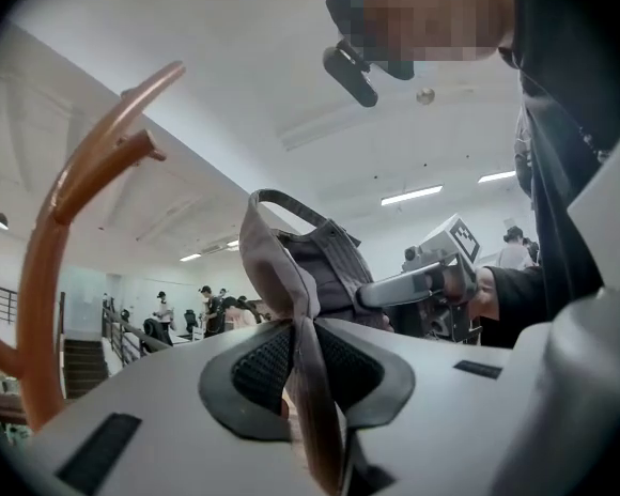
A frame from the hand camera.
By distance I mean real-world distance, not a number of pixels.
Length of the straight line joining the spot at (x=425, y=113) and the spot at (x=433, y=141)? roughly 0.66 m
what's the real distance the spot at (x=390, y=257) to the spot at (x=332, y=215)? About 1.85 m.
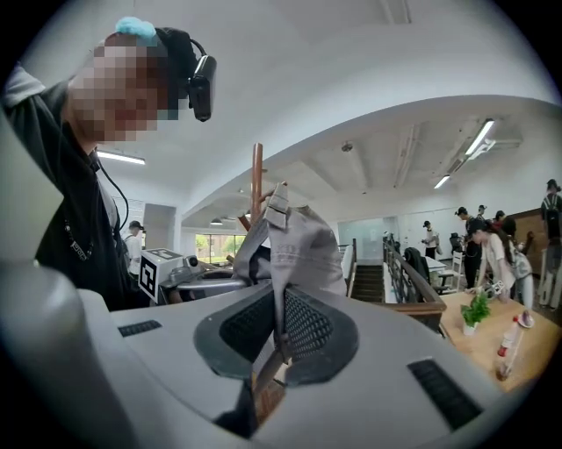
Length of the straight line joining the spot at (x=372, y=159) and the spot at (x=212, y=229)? roughly 6.72 m
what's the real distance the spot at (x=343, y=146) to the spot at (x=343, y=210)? About 3.85 m.
